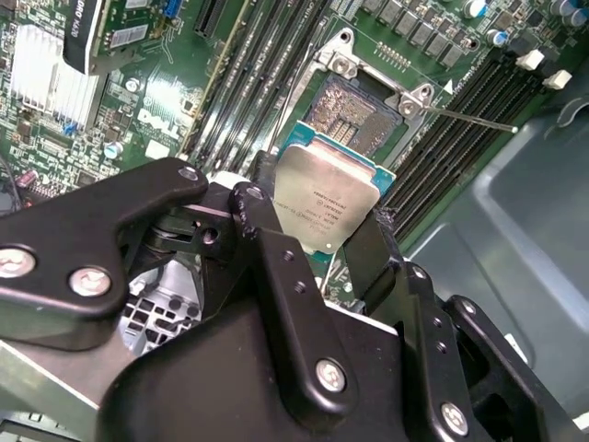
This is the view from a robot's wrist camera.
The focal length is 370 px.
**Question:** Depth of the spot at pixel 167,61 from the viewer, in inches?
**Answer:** 8.1 in.

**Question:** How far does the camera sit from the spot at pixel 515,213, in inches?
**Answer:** 7.8 in.

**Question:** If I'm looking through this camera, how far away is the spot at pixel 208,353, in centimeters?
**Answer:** 6.1 cm.

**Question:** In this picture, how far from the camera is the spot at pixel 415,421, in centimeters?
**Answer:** 6.7 cm.

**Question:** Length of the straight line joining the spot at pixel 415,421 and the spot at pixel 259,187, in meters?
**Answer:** 0.076 m.

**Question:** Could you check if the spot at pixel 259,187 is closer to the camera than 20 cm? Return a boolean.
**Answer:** True

